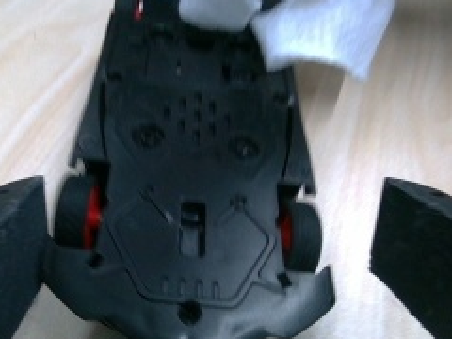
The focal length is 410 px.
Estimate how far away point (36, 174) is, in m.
0.145
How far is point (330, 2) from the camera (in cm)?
13.3
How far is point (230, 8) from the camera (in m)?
0.130
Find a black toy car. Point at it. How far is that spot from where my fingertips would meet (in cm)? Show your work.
Where the fingertips would meet: pixel (212, 194), depth ≈ 11.2 cm
Black toy car: pixel (181, 258), depth ≈ 8.2 cm
Ahead = object depth - fingertip depth = 8.2 - 11.2 = -3.0 cm
Right of the fingertips ≈ -0.9 cm
Down from the fingertips ≈ 1.1 cm
Straight-line distance = √(ahead² + right² + down²) = √((-3.0)² + (-0.9)² + 1.1²) = 3.3 cm
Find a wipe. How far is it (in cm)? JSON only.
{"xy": [326, 23], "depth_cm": 13.3}
